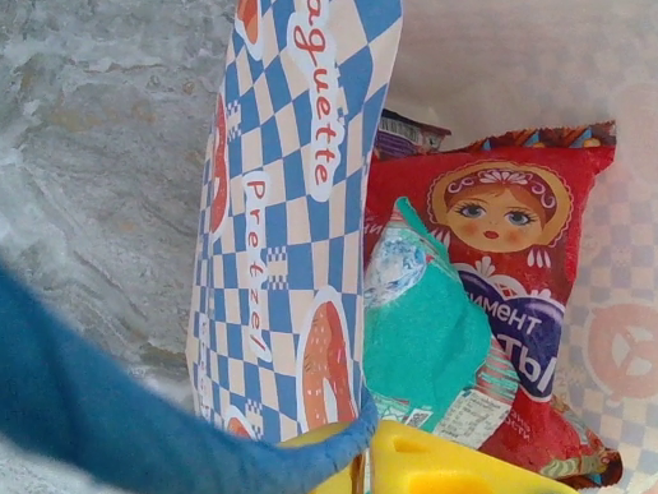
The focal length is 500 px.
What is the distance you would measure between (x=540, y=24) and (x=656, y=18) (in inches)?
2.04

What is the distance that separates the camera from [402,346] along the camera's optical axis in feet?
0.652

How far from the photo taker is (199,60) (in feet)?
1.119

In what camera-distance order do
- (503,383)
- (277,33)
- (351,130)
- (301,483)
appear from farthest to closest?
1. (503,383)
2. (277,33)
3. (351,130)
4. (301,483)

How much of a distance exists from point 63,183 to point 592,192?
31.2 cm

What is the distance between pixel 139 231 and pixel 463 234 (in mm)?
201

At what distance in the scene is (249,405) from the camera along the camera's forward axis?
0.165m

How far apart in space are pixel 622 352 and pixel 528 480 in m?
0.242

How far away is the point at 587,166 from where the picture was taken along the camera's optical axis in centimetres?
26.0

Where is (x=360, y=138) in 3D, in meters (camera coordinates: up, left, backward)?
(0.020, -0.006, -0.094)

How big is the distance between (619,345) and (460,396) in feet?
0.356

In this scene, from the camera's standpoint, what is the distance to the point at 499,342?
0.778ft

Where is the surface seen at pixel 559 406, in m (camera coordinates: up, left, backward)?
(-0.082, -0.118, -0.248)

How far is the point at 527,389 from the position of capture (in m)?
0.230

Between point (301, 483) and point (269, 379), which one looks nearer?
point (301, 483)

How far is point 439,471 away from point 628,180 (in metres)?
0.252

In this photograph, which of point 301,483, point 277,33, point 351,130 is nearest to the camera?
point 301,483

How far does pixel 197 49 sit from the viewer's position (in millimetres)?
341

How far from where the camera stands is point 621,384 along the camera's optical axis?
0.262 metres

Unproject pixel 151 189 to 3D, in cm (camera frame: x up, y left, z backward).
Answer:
(3.6, 11.3, -32.5)

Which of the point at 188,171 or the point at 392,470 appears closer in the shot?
the point at 392,470

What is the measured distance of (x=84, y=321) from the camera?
30.6cm

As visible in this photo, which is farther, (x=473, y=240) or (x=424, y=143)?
(x=424, y=143)
